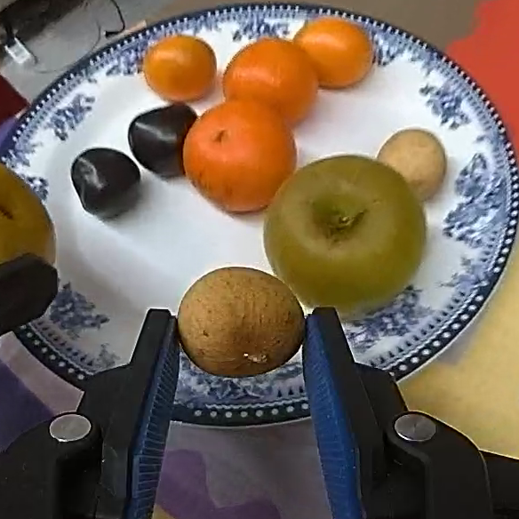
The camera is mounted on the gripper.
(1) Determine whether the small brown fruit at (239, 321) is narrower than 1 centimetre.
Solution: No.
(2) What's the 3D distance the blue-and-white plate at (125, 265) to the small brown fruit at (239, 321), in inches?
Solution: 3.8 inches.
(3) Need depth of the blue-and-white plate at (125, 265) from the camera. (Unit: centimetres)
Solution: 19.5 centimetres.
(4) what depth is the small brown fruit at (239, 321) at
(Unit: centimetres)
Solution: 11.0 centimetres.
